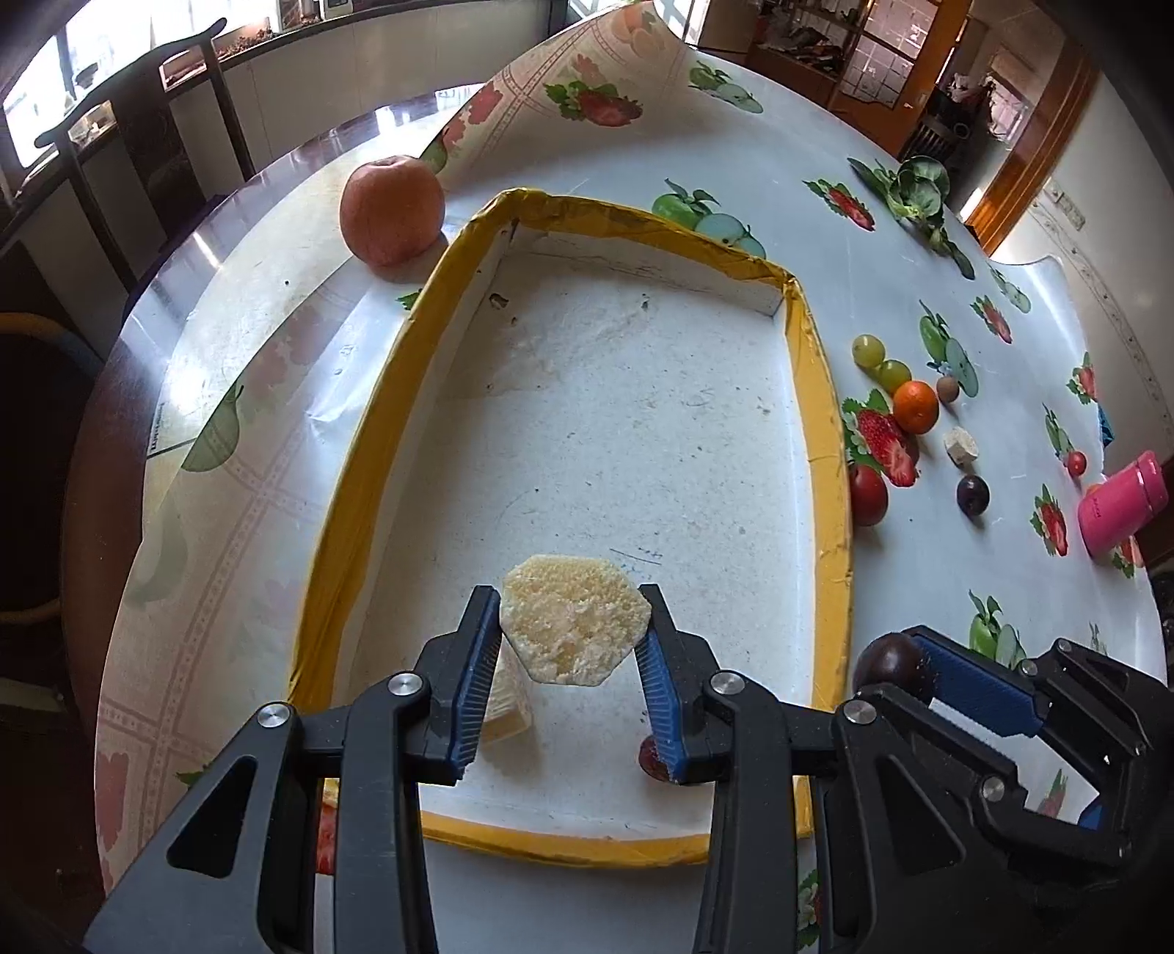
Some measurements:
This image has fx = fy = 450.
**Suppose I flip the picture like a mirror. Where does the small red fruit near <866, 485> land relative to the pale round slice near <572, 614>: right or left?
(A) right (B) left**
B

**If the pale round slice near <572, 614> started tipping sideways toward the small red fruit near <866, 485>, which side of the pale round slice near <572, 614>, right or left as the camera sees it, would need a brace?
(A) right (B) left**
A

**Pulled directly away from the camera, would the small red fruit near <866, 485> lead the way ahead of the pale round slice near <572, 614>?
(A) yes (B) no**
A

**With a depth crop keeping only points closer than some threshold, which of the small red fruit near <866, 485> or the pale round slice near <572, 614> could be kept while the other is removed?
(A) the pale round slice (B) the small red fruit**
A

